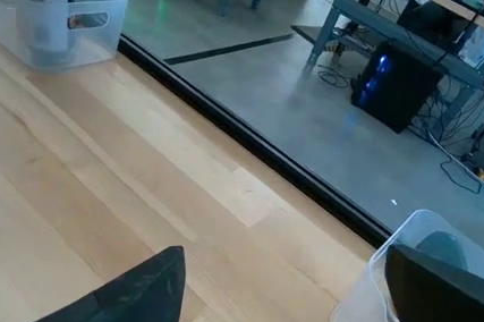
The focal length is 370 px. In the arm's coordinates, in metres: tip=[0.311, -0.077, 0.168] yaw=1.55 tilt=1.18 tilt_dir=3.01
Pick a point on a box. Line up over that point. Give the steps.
Box: at (61, 33)
Where the gripper would land: below the picture
Error right in the picture ~ -0.205 m
Error up in the picture ~ 0.368 m
Picture right, in the arm's axes = (cos(yaw), sin(yaw)) = (cos(1.55), sin(1.55)) = (0.021, 1.000)
Picture up, in the arm's axes = (-sin(yaw), cos(yaw)) = (-1.000, 0.021)
Move = error right * picture right + error up * picture up = -0.205 * (0.021, 1.000) + 0.368 * (-1.000, 0.021) = (-0.372, -0.197) m
New position = tip + move = (0.311, -0.077) + (-0.372, -0.197) = (-0.061, -0.274) m
Length of the move = sqrt((-0.372)**2 + (-0.197)**2) = 0.421 m
Lined up before moving (within 0.02 m)? 0.421 >= 0.02, so no
